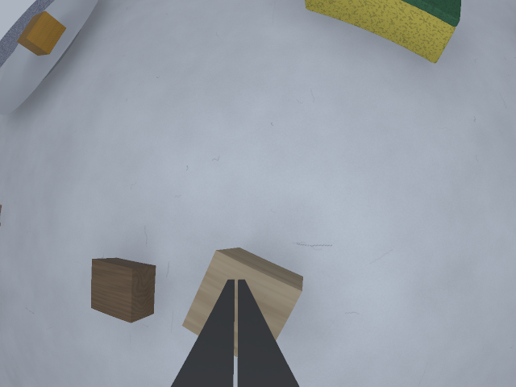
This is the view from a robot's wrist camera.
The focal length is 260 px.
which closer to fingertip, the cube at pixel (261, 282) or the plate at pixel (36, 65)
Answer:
the cube
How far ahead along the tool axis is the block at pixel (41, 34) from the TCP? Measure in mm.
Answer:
186 millimetres
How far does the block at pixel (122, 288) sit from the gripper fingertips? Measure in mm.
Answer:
67 millimetres
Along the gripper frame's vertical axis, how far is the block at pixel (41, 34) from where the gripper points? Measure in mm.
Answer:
up 156 millimetres
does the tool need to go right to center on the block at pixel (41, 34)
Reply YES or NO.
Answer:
NO
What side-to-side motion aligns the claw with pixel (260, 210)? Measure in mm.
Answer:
right 11 millimetres
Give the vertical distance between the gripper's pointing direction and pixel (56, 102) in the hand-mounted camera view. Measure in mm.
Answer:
up 66 millimetres
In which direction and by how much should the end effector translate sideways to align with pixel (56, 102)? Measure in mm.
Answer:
left 175 millimetres
